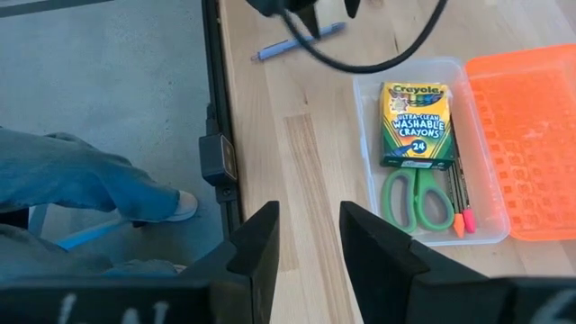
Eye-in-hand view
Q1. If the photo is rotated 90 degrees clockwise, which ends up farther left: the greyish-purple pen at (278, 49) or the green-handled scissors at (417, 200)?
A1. the green-handled scissors

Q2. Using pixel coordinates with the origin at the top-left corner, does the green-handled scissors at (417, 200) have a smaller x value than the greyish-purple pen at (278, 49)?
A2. no

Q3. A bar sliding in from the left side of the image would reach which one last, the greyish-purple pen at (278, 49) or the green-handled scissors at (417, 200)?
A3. the green-handled scissors

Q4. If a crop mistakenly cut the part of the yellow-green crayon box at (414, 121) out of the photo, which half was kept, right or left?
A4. left

